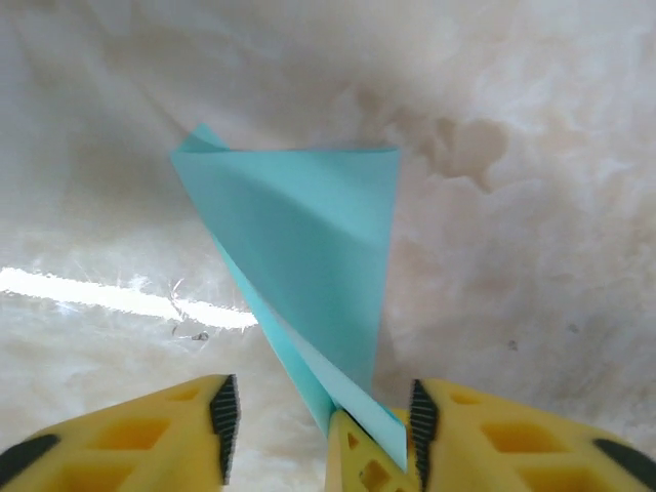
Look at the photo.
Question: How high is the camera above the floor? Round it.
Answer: 5 inches

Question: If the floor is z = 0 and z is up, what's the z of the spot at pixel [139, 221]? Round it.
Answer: 0 inches

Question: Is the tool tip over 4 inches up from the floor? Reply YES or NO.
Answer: NO

